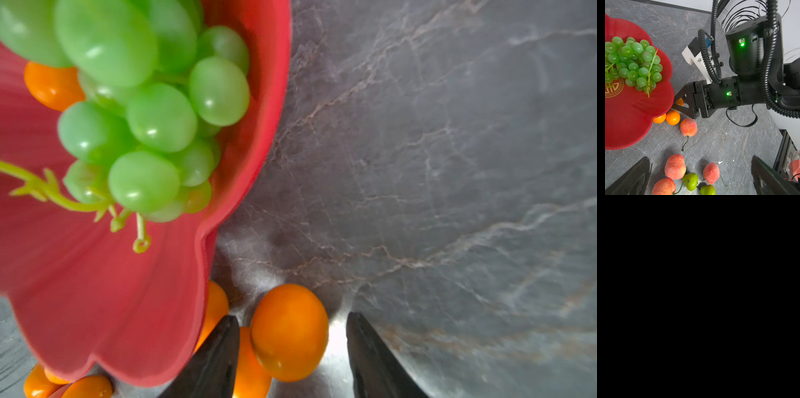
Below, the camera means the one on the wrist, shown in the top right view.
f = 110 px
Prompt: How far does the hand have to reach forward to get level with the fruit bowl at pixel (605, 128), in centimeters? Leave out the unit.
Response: 8.2

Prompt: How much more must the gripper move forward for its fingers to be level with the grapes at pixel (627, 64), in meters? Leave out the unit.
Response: 0.175

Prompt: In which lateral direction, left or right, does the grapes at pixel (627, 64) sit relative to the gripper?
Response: left

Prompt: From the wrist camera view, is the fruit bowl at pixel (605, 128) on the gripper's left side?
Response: yes

